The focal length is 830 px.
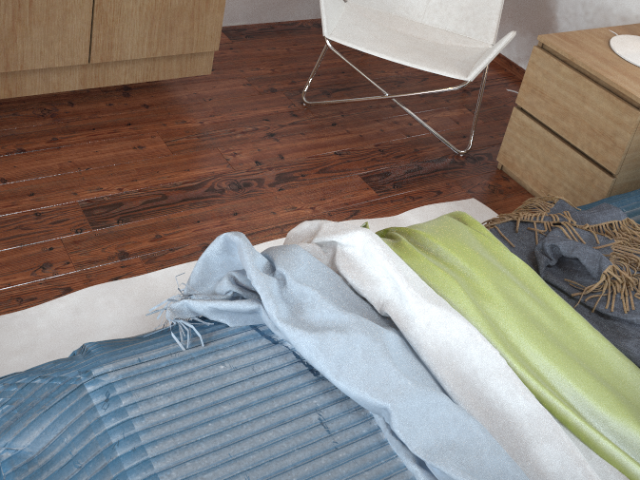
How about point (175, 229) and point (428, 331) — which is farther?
point (175, 229)

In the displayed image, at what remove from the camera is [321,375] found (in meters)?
1.61

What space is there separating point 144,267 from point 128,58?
2.40ft

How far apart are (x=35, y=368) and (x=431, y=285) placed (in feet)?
2.49

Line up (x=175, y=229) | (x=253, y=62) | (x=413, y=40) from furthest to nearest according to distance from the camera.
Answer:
(x=253, y=62) > (x=413, y=40) > (x=175, y=229)

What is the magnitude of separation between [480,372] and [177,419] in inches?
21.5

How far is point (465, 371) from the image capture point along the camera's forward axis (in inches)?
63.3

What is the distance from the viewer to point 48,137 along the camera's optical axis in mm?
2538

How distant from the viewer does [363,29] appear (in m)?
2.87

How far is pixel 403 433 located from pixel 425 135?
5.45ft

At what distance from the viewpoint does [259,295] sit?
1.71 meters

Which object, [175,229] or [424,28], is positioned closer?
[175,229]

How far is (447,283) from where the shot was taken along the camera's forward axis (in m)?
1.72

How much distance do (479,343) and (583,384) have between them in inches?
7.7

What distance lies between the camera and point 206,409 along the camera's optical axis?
1.50 metres

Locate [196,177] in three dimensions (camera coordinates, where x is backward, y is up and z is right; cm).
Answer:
(-252, 19, -37)

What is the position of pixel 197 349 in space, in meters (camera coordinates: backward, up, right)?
(-1.60, -0.19, -0.22)

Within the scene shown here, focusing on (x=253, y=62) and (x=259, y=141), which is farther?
(x=253, y=62)

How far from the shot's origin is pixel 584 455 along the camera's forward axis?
151cm

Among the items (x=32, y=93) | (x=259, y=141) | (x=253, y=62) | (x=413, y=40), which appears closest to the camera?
(x=32, y=93)

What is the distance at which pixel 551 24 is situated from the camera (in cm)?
329

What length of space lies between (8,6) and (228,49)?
1.12 m

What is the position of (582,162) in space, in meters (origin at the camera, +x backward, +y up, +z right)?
(-2.55, 0.23, 0.80)
